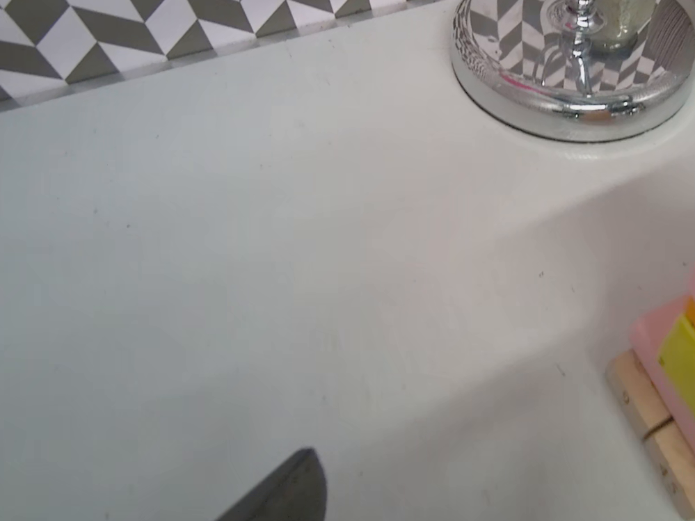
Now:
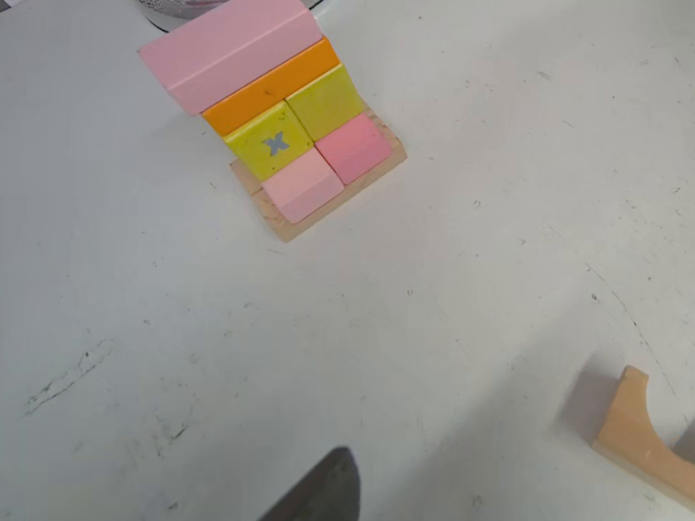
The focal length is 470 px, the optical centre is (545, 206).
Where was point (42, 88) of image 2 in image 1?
[335, 143]
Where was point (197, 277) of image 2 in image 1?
out of view
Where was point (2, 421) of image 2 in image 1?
out of view
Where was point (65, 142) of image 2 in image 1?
[356, 228]
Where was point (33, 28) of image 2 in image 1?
[329, 61]
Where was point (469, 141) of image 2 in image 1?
out of view
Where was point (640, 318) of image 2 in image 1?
out of view
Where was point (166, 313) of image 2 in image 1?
out of view
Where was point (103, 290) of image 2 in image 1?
out of view
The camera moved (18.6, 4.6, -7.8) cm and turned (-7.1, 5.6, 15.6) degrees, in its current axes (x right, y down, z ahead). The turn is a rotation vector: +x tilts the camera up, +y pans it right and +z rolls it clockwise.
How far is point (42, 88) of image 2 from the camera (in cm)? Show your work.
In image 1: (335, 143)
Lens distortion: small
Corrected for the turn = (335, 143) rotated by (7.1, -5.6, -15.6) degrees = (255, 148)
Disparity in x = 255 - 42 = 213 px
Pixels from centre = 255 - 545 = -290 px
Depth = (focal length * move right - pixels from centre * move ahead) / disparity = (470 * 18.6 - (-290) * (-7.8)) / 213 = (8742 - 2262) / 213 = 6480 / 213 = 30.4 cm
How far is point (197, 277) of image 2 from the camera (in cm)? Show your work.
In image 1: out of view, so can't triangulate
Depth ≈ 23.5 cm
